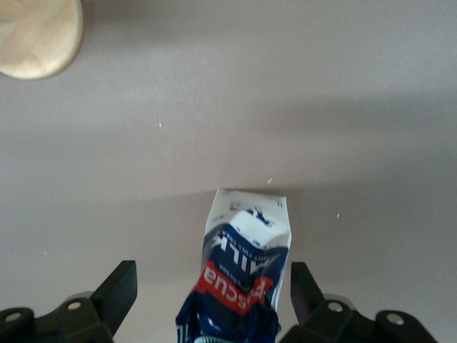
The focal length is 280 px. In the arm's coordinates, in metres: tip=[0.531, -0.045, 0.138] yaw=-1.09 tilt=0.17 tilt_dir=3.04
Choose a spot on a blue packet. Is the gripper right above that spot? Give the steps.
Blue packet: at (230, 305)
Where the gripper would land: (213, 279)
Offset right in the picture ≈ 0.013 m
Offset up in the picture ≈ 0.001 m
Picture right, in the arm's axes = (cos(yaw), sin(yaw)) = (cos(-1.09), sin(-1.09)) = (0.462, -0.887)
Picture up, in the arm's axes = (-sin(yaw), cos(yaw)) = (0.887, 0.462)
Move = offset right × picture right + offset up × picture up = 0.013 × (0.462, -0.887) + 0.001 × (0.887, 0.462) = (0.007, -0.011) m
New position = tip + move = (0.531, -0.045) + (0.007, -0.011) = (0.538, -0.056) m
Distance to move = √(0.007² + (-0.011)²) = 0.013 m
Lined up (within 0.02 m)? 0.013 < 0.02, so yes
